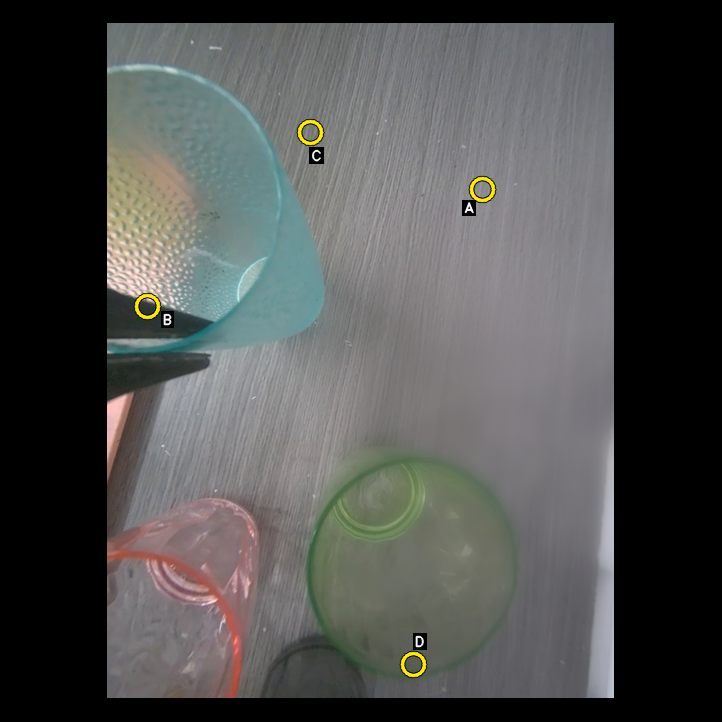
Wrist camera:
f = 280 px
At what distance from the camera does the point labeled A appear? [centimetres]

I'd estimate 24.8 centimetres.

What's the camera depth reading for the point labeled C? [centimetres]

Looks like 23.3 centimetres.

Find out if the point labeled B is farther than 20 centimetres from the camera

No.

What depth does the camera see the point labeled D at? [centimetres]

Approximately 11.5 centimetres.

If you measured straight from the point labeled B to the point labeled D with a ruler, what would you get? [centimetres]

That's roughly 15.8 centimetres.

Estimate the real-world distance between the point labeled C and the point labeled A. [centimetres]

~14.5 centimetres

